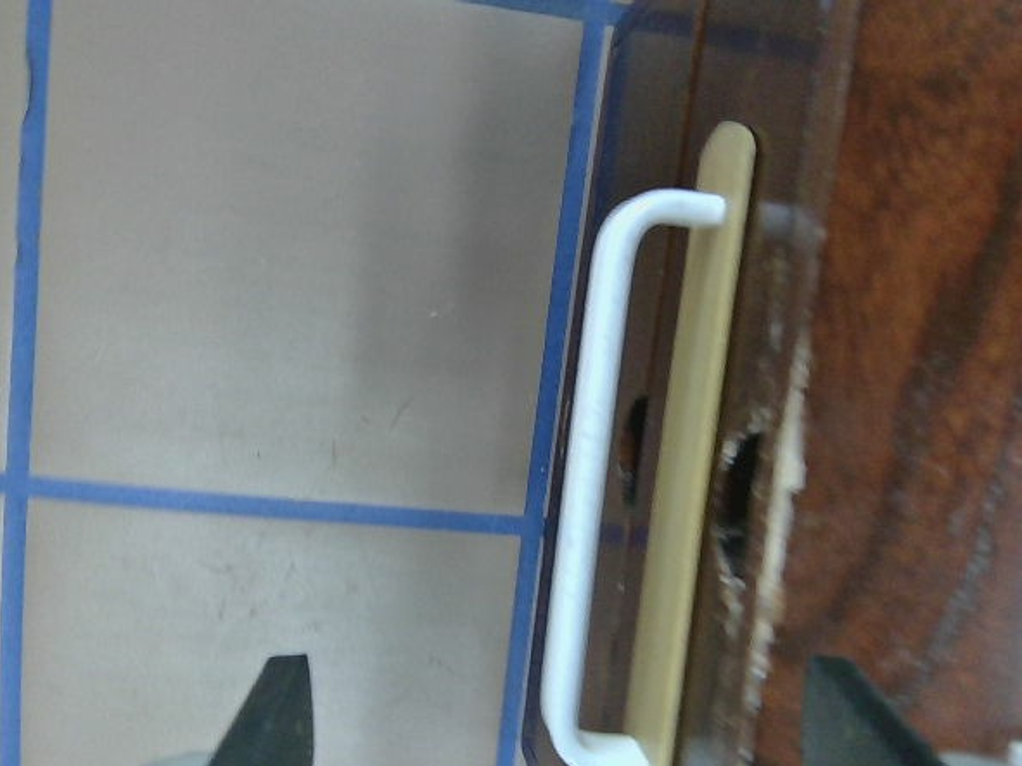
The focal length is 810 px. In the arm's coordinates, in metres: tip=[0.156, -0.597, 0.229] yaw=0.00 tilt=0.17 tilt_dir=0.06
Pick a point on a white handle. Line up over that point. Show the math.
White handle: at (600, 756)
Where the gripper would land: (437, 403)
Offset right in the picture ≈ 0.031 m
Offset up in the picture ≈ -0.078 m
Picture right, in the arm's axes = (cos(yaw), sin(yaw)) = (cos(0.00), sin(0.00)) = (1.000, 0.000)
Picture up, in the arm's axes = (-sin(yaw), cos(yaw)) = (0.000, 1.000)
Move = offset right · picture right + offset up · picture up = 0.031 · (1.000, 0.000) + (-0.078) · (0.000, 1.000) = (0.031, -0.078) m
Target = tip + move = (0.156, -0.597) + (0.031, -0.078) = (0.187, -0.675) m
Length of the move = √(0.031² + (-0.078)²) = 0.084 m
Lined up already (within 0.02 m)? 0.084 ≥ 0.02, so no
